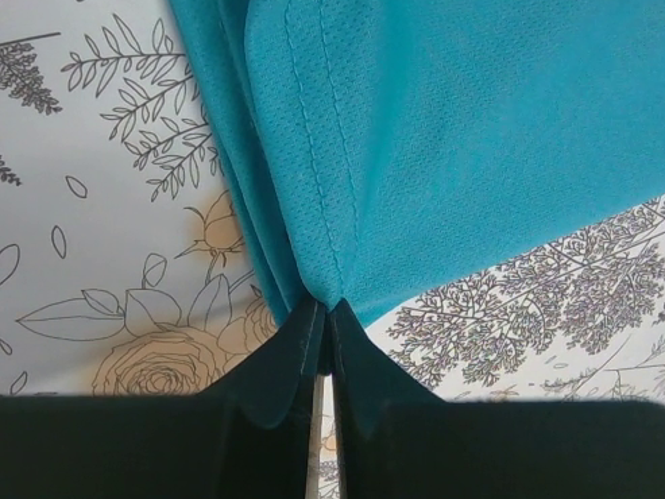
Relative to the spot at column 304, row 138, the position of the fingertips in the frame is lower.
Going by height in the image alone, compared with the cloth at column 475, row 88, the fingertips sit lower.
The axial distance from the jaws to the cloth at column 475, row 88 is 47 mm.
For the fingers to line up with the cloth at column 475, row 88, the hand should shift 42 mm to the right.
